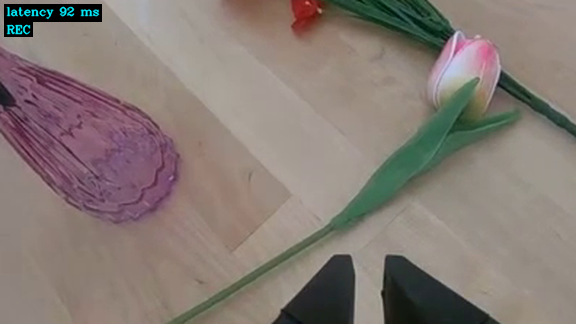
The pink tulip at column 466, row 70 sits 24 centimetres from the camera.
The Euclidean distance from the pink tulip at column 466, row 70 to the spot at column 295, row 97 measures 10 centimetres.
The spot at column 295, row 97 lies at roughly 30 centimetres from the camera.
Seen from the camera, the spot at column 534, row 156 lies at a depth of 24 centimetres.
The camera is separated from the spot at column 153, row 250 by 28 centimetres.
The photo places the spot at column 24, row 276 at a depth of 29 centimetres.
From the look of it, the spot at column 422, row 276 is 9 centimetres from the camera.
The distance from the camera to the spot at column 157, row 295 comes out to 26 centimetres.
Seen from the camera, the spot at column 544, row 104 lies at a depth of 25 centimetres.
